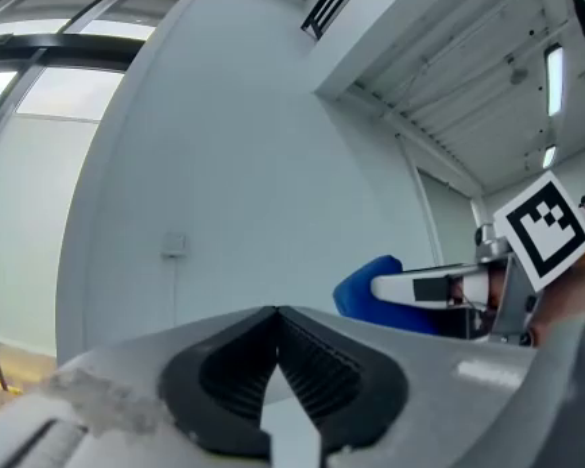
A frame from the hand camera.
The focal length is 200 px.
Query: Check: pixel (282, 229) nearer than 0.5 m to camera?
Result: no
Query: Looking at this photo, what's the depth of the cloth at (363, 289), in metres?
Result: 0.220
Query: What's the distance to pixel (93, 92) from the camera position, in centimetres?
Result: 71.7
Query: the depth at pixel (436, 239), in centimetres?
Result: 156.5
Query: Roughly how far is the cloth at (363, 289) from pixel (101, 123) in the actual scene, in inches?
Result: 37.4
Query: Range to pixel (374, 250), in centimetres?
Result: 112.0
